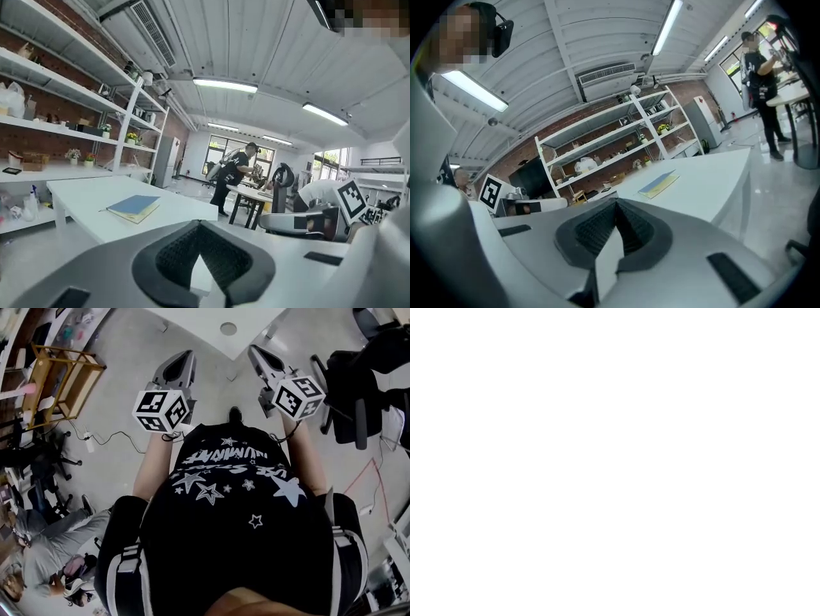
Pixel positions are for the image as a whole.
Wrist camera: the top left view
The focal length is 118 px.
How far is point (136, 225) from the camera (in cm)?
36.0
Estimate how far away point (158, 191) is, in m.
0.788
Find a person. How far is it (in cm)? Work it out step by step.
Position in the image: (232, 172)
Endpoints: (220, 169), (241, 180)
Size in the image = sqrt((241 - 220)^2 + (180 - 169)^2) = 24 px
True size ≈ 42.8 cm
Depth = focal length * true size / size in the image = 118 * 42.8 / 24 = 210.4 cm
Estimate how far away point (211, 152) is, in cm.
532.6
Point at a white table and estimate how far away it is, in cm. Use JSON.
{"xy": [95, 219], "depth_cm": 29.7}
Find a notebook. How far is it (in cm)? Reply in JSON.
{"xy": [134, 207], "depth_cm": 45.4}
